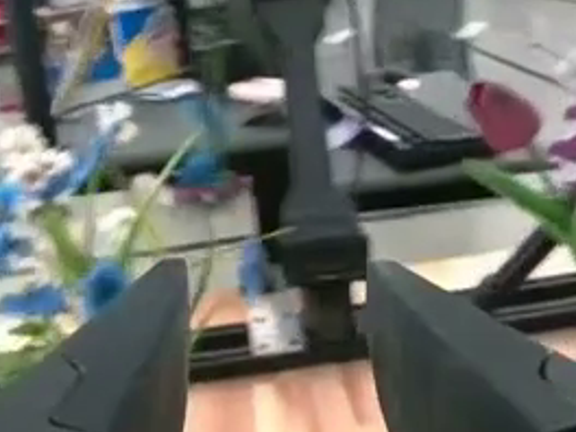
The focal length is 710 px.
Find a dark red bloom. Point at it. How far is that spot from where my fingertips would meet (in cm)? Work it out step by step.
Where the fingertips would meet: pixel (281, 291), depth ≈ 11.0 cm
Dark red bloom: pixel (502, 110), depth ≈ 41.3 cm
Ahead = object depth − fingertip depth = 41.3 − 11.0 = 30.3 cm
Right of the fingertips ≈ 15.8 cm
Down from the fingertips ≈ -5.3 cm
Total distance = √(ahead² + right² + down²) = √(30.3² + 15.8² + (-5.3)²) = 34.6 cm
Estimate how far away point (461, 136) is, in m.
1.038
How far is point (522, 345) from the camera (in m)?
0.076
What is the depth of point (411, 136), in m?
1.066
